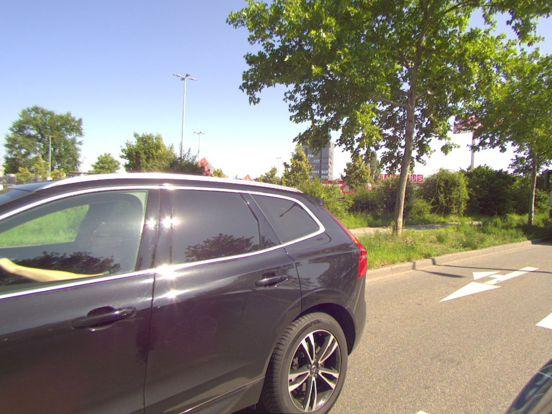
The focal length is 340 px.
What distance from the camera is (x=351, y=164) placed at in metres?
34.1

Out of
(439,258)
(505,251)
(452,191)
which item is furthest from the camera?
(452,191)

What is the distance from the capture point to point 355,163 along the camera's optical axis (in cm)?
3390

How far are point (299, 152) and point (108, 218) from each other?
87.9 ft

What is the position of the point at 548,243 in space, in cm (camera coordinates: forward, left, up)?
(1366, -1078, -140)

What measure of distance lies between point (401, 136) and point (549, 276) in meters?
7.37

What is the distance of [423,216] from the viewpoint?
85.6ft

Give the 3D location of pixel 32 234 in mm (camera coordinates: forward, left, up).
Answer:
(1569, 1120, -119)

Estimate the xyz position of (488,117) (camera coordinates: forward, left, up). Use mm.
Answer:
(20439, -12618, 5125)

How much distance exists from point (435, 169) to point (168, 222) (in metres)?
29.9

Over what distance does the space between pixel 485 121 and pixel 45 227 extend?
23077 mm

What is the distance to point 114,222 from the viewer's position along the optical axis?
8.23ft

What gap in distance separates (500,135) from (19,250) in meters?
25.7

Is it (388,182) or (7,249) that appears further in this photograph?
(388,182)

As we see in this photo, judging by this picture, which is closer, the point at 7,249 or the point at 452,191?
the point at 7,249

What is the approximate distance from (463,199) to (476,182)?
16.9ft

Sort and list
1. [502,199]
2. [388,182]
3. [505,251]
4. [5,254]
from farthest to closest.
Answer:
[502,199] > [388,182] > [505,251] > [5,254]

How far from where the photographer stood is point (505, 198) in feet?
109

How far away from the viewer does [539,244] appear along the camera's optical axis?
13518mm

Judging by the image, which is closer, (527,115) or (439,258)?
(439,258)

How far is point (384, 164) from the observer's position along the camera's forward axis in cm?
1422

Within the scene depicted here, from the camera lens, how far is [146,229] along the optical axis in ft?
6.60

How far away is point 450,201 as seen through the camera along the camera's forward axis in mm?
27799
